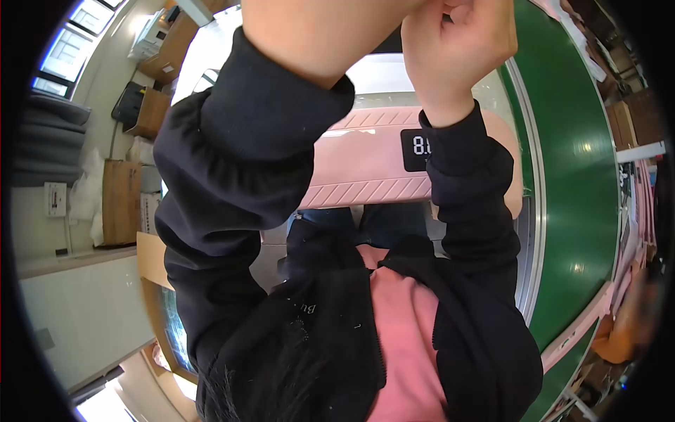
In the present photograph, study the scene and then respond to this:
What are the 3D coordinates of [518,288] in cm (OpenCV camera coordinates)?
(40.1, 18.2, 34.7)

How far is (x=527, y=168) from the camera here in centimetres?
31.2

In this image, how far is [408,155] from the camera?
10.87 inches

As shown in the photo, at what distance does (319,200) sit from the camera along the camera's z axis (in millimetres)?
290

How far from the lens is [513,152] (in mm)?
266

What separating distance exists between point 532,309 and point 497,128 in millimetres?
412

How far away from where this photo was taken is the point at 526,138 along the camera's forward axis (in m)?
0.310

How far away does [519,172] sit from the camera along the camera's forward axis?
27.2 cm

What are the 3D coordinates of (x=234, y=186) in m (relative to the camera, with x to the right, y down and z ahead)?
(-0.046, -0.009, 0.084)

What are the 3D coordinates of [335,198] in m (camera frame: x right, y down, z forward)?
(-0.011, -0.014, 0.289)

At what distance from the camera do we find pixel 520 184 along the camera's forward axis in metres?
0.272

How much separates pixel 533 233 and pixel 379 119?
39.1 cm

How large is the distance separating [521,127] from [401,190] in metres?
0.324

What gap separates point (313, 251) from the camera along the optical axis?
432mm

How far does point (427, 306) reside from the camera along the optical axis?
0.226m
